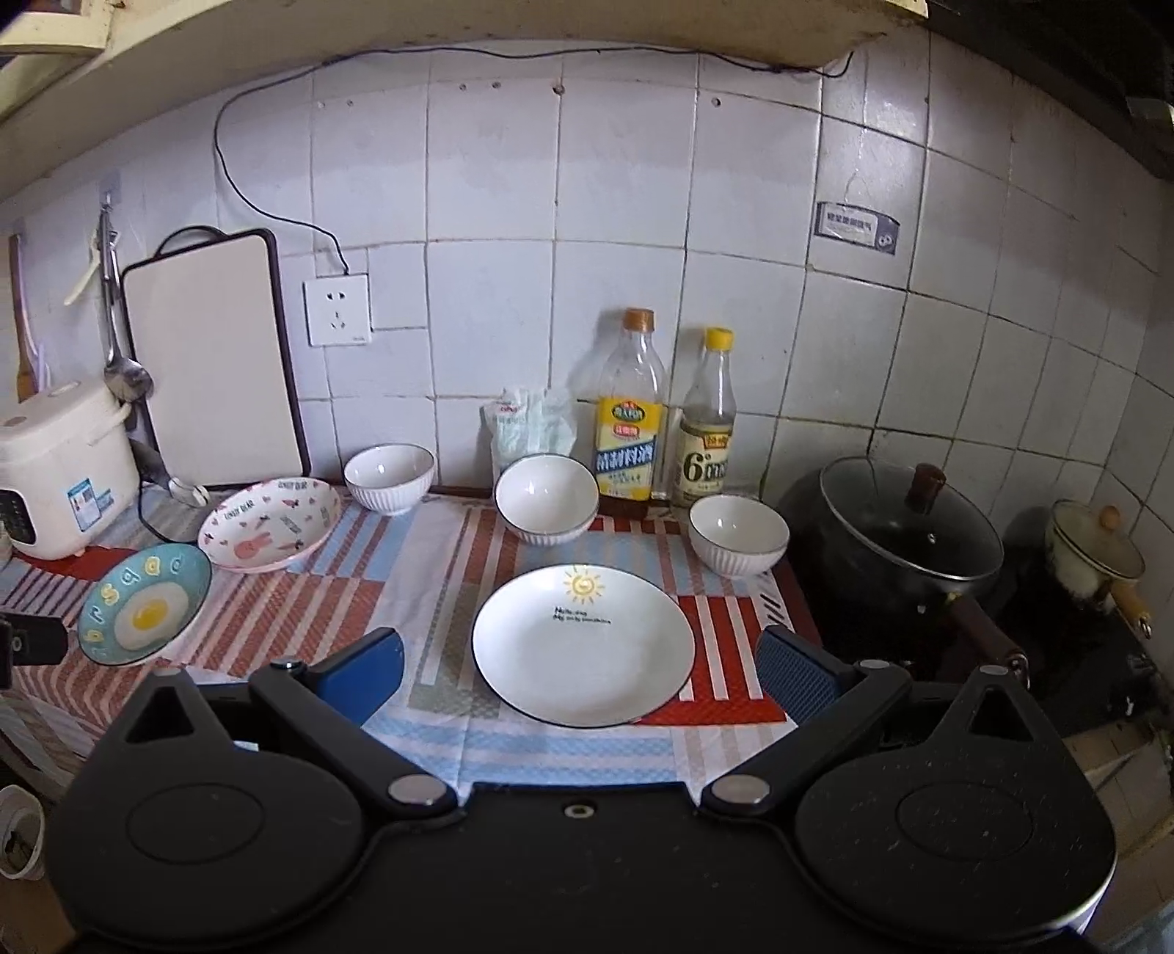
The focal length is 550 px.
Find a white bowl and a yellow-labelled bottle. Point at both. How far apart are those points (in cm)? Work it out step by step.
White bowl: at (548, 498), depth ≈ 64.2 cm
Yellow-labelled bottle: at (706, 415), depth ≈ 61.6 cm
Gap across the image ≈ 20.8 cm
Depth gap = 64.2 − 61.6 = 2.6 cm
Distance = √(gap across the image² + depth gap²) = √(20.8² + 2.6²) = 21.0 cm
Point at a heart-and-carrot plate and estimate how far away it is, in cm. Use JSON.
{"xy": [271, 525], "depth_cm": 63.5}
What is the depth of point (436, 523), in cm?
66.2
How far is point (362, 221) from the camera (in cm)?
54.4
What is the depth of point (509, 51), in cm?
43.4
